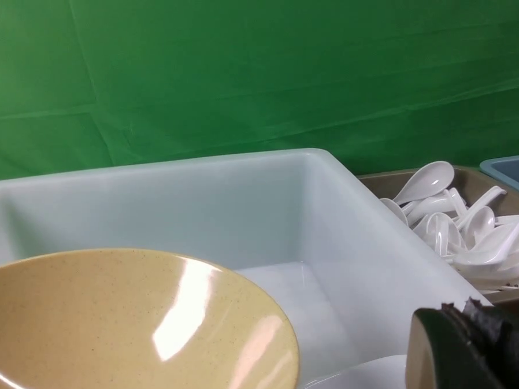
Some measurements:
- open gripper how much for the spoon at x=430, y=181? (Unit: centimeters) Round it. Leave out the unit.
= 4
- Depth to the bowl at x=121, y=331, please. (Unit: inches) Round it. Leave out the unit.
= 14
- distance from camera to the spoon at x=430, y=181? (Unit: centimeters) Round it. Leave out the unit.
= 69
